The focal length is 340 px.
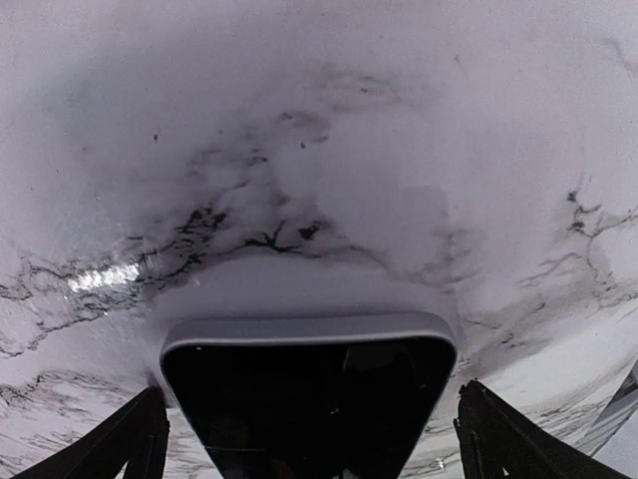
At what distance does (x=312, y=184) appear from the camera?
2.48 inches

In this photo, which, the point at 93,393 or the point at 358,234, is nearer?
the point at 358,234

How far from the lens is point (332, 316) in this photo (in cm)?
7.9

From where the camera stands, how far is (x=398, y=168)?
2.46 inches

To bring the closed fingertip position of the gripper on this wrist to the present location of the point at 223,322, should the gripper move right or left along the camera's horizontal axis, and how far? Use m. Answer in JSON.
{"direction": "left", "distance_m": 0.021}

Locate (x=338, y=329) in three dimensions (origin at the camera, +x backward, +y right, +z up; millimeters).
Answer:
(-73, 6, -20)

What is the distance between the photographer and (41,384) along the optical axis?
3.61 inches

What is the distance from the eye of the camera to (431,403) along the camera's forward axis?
8.5 cm

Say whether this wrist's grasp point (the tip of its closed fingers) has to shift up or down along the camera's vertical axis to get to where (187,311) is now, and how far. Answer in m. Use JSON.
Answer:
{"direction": "up", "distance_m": 0.034}

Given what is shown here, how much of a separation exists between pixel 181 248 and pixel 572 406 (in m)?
0.193

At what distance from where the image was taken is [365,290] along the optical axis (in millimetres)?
76

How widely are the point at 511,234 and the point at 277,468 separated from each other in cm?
10.5

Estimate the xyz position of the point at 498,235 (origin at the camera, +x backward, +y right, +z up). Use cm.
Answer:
(-7.1, 4.3, 0.1)

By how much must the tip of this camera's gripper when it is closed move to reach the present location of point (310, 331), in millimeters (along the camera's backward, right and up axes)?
(21, -1, 31)

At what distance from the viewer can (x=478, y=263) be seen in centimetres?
7.5

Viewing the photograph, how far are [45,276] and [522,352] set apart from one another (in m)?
0.143

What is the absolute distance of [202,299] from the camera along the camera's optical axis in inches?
2.94

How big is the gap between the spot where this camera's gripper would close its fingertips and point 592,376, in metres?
0.135

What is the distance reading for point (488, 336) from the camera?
0.088 m

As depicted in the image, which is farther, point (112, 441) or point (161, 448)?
point (161, 448)

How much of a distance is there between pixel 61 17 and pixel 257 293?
0.071 metres

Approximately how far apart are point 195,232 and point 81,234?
0.091 ft

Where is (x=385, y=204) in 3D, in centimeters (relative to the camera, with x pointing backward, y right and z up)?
(-6.6, 1.4, 0.6)

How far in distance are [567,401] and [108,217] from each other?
198 millimetres
